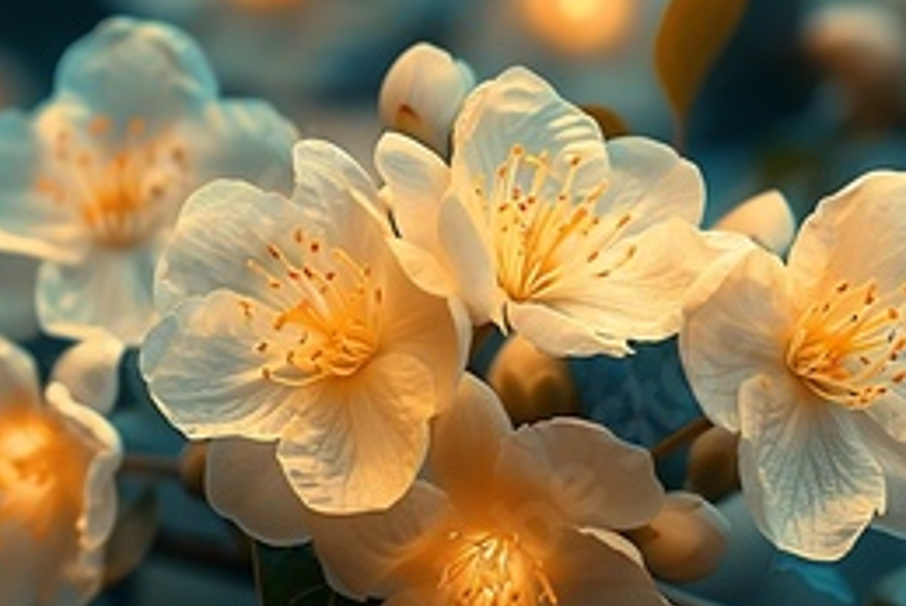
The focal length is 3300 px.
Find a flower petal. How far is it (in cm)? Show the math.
Position in the image: (806, 471)
Opposite edges: (757, 376), (844, 551)
Span in the image = sqrt((844 - 757)**2 + (551 - 376)**2) = 195 px
Physical span ~ 2.0 cm
Distance = focal length * physical span / span in the image = 3300 * 2.0 / 195 = 33.8 cm
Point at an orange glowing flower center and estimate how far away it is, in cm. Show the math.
Position in the image: (316, 313)
Opposite edges: (316, 239), (316, 380)
Span in the image = 380 - 239 = 141 px
Physical span ~ 1.4 cm
Distance = focal length * physical span / span in the image = 3300 * 1.4 / 141 = 32.8 cm
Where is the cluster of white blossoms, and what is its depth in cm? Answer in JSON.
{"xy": [498, 502], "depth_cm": 33.5}
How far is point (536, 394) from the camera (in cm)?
34.7
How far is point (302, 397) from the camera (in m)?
0.333
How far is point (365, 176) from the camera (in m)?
0.333
